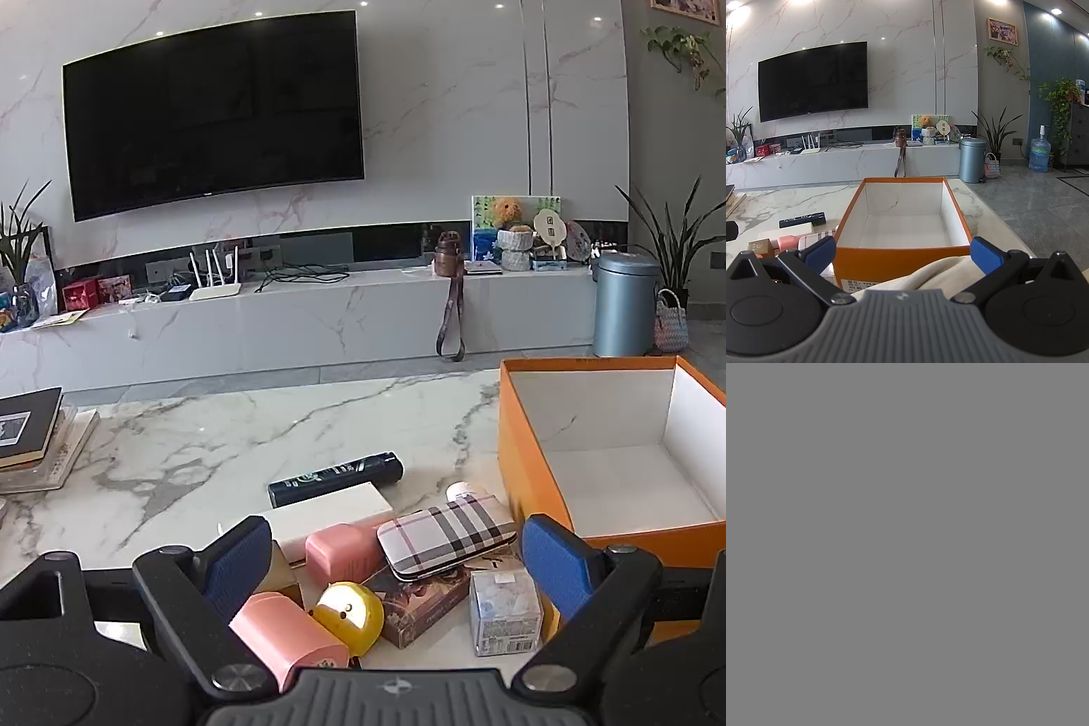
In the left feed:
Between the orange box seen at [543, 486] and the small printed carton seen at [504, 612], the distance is 92 mm.
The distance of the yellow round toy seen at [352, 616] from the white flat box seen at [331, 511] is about 132 mm.
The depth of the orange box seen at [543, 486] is 353 mm.
